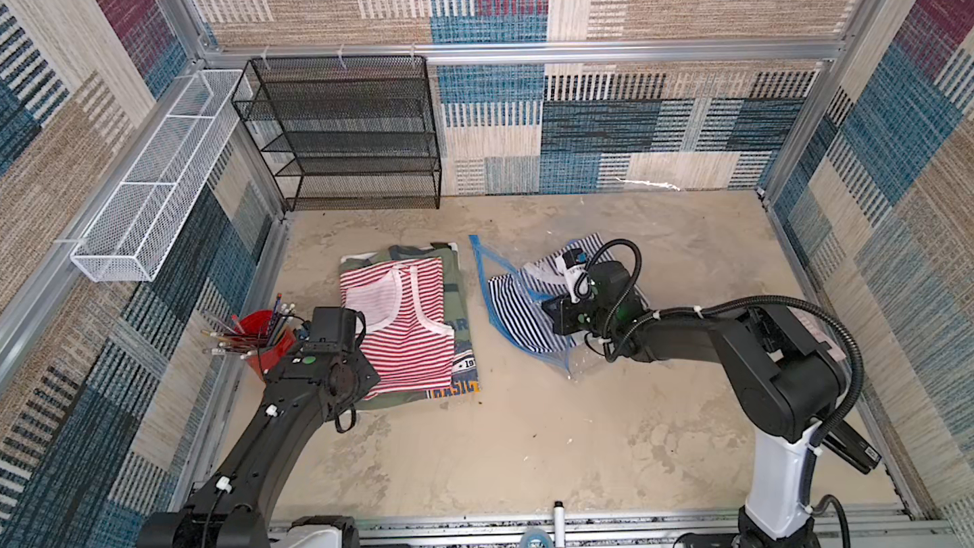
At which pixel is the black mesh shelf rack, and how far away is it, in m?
(331, 128), 1.111 m
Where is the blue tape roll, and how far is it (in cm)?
(534, 540), 77.6 cm
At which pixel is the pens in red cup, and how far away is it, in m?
(236, 342), 0.871 m
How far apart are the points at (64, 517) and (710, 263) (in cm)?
112.3
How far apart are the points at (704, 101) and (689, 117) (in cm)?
4.7
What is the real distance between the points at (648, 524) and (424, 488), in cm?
36.4
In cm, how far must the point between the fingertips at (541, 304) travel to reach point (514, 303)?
6.9
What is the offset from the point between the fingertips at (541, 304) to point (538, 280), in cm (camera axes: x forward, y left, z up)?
6.9, 0.2, 4.2
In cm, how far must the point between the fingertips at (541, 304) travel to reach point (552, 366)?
12.4
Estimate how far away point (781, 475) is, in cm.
58.6
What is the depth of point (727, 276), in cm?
107.6
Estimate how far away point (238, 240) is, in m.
1.095
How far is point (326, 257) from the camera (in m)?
1.132
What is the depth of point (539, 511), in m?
0.806
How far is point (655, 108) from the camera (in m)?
1.093
